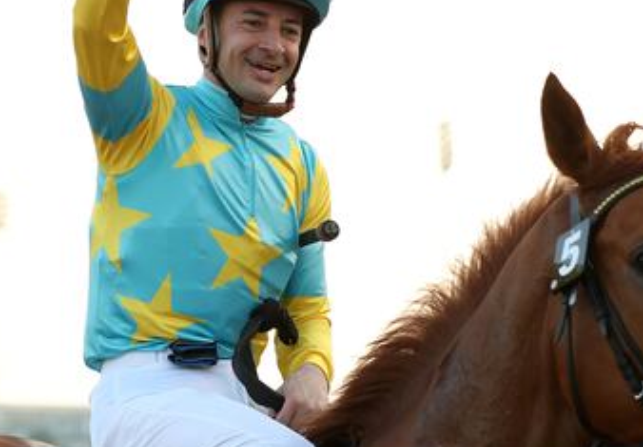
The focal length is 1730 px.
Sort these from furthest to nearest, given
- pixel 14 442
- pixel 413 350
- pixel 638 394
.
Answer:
pixel 14 442, pixel 413 350, pixel 638 394

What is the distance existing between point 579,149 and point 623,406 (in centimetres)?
44

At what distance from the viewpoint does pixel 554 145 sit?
2.86 m

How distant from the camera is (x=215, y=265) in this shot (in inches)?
129

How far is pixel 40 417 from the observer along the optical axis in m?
41.2

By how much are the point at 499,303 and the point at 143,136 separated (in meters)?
0.79

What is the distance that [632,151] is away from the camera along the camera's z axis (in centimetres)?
287

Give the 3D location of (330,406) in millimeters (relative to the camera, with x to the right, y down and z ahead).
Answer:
(16, 336, 3186)

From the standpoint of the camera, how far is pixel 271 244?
11.0 feet

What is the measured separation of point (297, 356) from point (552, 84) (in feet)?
3.27

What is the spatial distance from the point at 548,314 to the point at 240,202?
74 centimetres

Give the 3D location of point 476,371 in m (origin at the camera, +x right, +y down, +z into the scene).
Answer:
(0.26, 0.25, 2.94)

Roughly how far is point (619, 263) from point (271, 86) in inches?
38.2

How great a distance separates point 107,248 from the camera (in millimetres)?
3306

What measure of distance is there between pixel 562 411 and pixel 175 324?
0.81 m

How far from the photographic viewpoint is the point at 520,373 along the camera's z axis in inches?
114

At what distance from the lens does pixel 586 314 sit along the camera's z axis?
275 centimetres

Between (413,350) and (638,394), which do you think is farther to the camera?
(413,350)

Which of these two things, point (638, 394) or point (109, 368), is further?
point (109, 368)

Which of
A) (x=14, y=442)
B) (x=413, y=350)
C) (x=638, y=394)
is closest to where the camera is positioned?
(x=638, y=394)

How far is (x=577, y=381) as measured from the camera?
9.06ft

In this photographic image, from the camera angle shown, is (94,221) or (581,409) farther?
(94,221)

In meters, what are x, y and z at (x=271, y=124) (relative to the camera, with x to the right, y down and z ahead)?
(-0.10, -0.20, 3.49)
